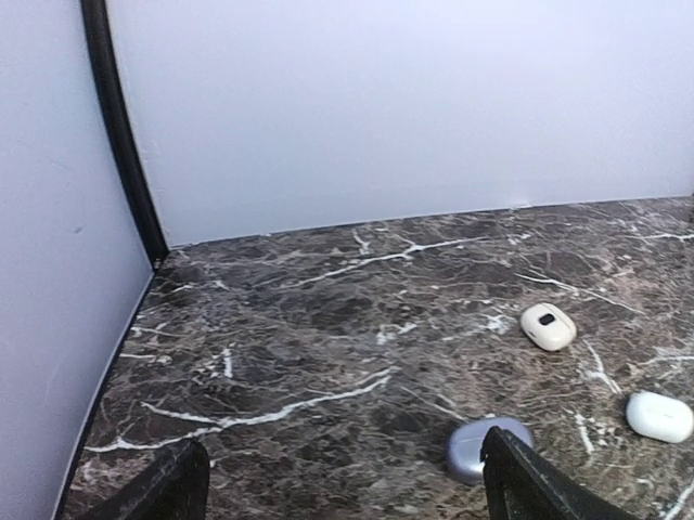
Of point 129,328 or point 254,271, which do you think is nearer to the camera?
point 129,328

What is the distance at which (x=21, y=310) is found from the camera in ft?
0.851

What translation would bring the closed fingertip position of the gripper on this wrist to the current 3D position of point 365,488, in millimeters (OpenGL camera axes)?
(17, -103, -133)

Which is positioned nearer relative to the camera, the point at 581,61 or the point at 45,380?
the point at 45,380

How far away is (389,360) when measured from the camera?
0.324 m

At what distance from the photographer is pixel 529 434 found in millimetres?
218

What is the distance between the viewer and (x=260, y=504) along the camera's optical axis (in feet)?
0.715

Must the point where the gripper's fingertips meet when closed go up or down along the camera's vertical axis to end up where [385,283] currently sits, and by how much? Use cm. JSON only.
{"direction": "up", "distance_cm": 2.9}

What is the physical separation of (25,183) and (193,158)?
263mm

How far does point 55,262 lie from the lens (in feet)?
1.062

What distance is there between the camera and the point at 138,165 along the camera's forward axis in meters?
0.493

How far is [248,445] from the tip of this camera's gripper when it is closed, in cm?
20.3

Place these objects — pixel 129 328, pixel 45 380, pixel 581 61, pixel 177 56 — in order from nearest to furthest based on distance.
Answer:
1. pixel 45 380
2. pixel 129 328
3. pixel 177 56
4. pixel 581 61

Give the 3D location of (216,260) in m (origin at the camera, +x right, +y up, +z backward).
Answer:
(-0.169, 0.001, -0.498)

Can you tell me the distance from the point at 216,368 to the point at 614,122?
73.2cm

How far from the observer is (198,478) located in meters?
0.090

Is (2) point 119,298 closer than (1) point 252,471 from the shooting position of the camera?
No

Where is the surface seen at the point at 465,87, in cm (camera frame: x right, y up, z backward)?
(18.6, 25.4, -48.1)

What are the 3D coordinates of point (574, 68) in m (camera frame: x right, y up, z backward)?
(0.383, 0.313, -0.463)

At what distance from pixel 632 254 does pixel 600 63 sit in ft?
1.066

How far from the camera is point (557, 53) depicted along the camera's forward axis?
450mm

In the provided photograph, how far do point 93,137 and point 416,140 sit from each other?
463 millimetres

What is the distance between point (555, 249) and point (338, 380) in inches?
13.51

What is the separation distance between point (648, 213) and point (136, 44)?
0.884 metres

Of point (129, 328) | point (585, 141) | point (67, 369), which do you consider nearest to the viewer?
point (67, 369)

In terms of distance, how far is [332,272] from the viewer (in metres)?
0.450

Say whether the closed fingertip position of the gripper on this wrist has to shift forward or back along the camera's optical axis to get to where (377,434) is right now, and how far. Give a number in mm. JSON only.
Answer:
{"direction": "forward", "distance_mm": 169}
